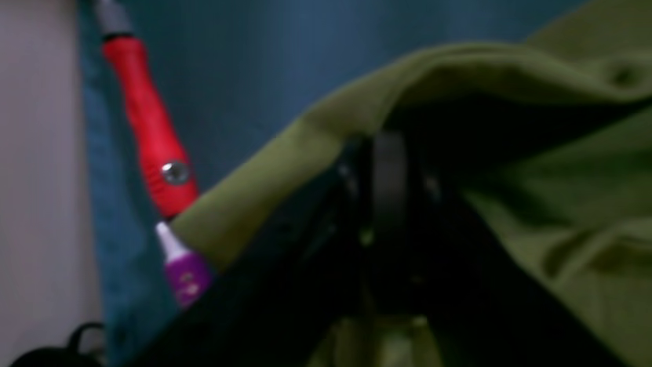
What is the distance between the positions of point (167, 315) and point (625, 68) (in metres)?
0.20

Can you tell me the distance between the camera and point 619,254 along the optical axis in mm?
111

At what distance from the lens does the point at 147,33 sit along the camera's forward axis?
0.21 m

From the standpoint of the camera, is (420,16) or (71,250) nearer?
(420,16)

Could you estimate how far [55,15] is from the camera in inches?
9.12

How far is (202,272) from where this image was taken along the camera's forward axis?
0.18m

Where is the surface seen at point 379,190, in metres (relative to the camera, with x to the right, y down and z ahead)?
(0.013, 0.002, 0.097)

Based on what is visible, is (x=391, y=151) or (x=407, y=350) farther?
(x=407, y=350)

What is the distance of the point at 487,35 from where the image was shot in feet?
0.49

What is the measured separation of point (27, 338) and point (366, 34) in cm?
23.4

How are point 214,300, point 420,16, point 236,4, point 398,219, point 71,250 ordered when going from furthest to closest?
1. point 71,250
2. point 236,4
3. point 420,16
4. point 398,219
5. point 214,300

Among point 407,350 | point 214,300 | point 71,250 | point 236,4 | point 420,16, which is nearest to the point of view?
point 214,300

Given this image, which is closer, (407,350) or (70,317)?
(407,350)

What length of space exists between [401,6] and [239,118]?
81mm

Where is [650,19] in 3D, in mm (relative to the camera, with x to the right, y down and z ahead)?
(92, -47, 111)

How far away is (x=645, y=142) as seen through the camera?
108 mm

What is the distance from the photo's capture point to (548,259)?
117 millimetres

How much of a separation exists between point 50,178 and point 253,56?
0.13 m

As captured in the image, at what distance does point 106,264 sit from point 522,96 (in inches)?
7.20

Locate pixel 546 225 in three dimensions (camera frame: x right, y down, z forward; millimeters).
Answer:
(67, 13, 121)

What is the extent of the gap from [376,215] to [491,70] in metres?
0.05

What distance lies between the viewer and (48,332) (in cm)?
23.6

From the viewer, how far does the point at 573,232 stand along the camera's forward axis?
11.6cm
